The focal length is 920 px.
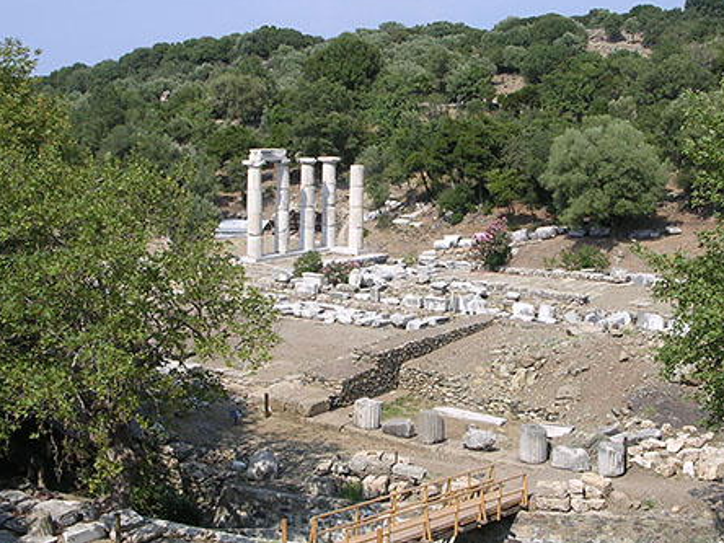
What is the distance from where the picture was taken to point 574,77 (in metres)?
60.3

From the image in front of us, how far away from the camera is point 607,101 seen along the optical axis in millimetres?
56750

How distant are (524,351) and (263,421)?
720 cm

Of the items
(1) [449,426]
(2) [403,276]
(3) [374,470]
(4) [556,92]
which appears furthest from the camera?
(4) [556,92]

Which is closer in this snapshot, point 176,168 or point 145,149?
point 176,168

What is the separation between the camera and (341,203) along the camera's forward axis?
55.6 meters

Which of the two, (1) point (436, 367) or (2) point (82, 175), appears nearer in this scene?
(2) point (82, 175)

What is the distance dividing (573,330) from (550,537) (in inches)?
437

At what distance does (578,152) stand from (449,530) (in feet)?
94.5

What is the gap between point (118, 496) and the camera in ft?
46.3

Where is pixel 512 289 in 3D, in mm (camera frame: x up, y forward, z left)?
(-633, 32163, -5332)

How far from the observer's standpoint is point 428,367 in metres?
23.2

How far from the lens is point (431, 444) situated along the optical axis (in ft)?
61.0

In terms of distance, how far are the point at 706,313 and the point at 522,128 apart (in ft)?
128

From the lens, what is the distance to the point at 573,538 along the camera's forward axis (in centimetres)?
1441

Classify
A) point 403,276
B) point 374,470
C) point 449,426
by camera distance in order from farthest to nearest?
point 403,276 → point 449,426 → point 374,470

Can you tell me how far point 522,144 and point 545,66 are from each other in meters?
29.9

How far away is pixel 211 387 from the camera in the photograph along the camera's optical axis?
48.3 ft

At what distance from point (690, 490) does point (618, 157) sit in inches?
1000

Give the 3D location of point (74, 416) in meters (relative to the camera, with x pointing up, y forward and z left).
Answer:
(-1.93, 12.34, 3.83)

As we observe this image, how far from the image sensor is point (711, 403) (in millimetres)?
12087

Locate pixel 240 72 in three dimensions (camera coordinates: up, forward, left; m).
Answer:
(17.05, 78.99, 10.39)

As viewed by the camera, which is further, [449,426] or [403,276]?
[403,276]
